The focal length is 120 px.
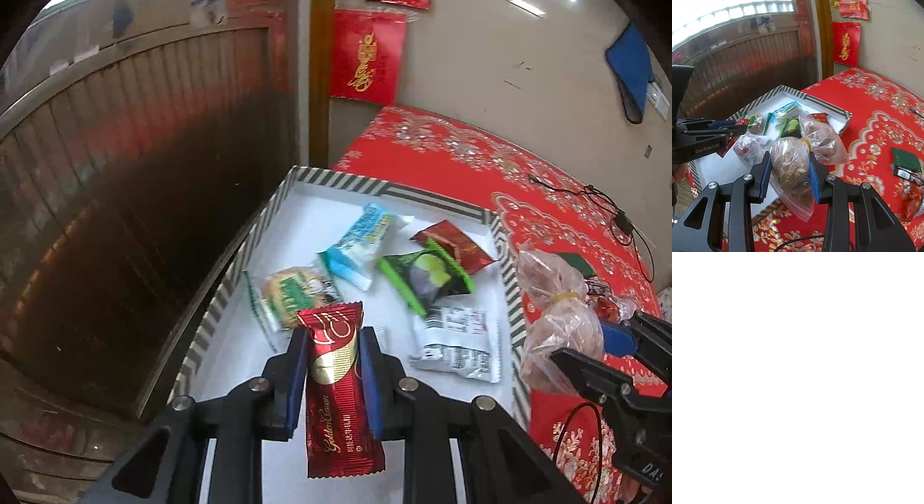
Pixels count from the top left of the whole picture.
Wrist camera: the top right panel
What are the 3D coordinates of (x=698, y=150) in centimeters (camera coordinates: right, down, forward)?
(-10.3, 2.6, 9.1)

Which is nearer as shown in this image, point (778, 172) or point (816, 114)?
point (778, 172)

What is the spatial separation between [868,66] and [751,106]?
1.954ft

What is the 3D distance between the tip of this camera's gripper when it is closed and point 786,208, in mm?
94

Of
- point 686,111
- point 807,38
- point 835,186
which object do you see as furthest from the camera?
point 807,38

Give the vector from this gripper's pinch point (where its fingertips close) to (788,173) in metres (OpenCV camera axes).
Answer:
(0.001, 0.005, -0.029)

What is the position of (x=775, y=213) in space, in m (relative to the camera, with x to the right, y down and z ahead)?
(-0.033, 0.137, 0.146)

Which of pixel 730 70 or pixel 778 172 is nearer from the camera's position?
pixel 778 172

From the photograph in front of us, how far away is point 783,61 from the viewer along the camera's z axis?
1.625 feet

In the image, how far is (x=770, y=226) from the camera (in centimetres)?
13.1

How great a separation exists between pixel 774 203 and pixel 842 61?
706 mm

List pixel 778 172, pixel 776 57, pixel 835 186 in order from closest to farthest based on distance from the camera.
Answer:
pixel 835 186 < pixel 778 172 < pixel 776 57

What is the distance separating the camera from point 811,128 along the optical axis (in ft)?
0.418

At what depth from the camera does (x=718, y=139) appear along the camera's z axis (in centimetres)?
11.6

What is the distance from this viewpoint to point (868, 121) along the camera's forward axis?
0.855ft

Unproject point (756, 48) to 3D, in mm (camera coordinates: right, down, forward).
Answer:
(-157, -306, 375)

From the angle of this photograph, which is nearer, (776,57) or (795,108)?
(795,108)

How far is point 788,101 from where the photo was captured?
33.4 cm

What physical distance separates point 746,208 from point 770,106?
11.81 inches

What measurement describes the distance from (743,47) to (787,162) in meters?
0.446

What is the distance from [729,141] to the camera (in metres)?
0.173

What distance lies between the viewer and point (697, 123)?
0.143m

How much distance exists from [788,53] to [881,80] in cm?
44.2

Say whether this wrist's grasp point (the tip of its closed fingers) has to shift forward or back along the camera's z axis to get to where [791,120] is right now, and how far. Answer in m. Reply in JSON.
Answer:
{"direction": "forward", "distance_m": 0.109}

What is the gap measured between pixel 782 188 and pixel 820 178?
0.047 meters

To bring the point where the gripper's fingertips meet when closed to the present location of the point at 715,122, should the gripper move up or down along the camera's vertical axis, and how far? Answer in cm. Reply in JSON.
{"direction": "up", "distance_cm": 4.3}

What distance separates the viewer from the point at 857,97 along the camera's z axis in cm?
32.9
